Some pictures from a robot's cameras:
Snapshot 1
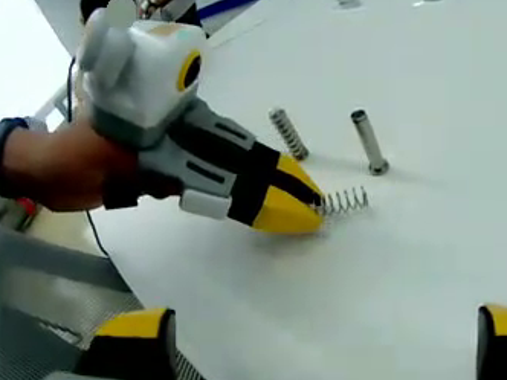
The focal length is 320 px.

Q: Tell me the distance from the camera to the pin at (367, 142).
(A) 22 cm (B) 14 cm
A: (A)
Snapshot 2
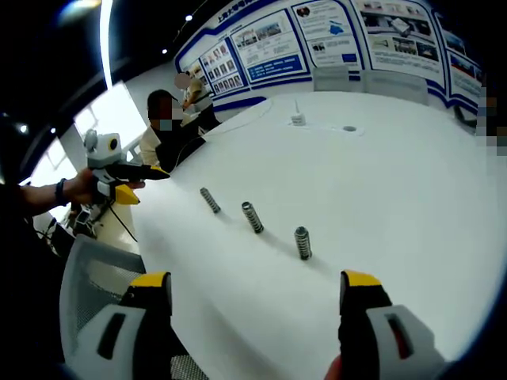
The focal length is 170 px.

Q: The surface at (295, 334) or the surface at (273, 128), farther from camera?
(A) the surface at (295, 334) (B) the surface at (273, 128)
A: (B)
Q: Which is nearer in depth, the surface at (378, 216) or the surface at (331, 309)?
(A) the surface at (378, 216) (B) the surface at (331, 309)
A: (B)
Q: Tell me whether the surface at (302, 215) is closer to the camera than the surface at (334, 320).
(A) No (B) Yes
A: (A)
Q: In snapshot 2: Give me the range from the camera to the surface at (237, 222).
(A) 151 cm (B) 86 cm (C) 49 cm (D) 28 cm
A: (D)
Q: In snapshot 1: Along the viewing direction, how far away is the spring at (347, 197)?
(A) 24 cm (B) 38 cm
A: (A)
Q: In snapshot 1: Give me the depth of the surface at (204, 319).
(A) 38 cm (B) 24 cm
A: (B)
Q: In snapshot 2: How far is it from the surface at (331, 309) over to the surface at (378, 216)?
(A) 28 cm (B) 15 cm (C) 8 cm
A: (B)
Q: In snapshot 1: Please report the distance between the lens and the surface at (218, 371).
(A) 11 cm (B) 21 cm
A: (B)
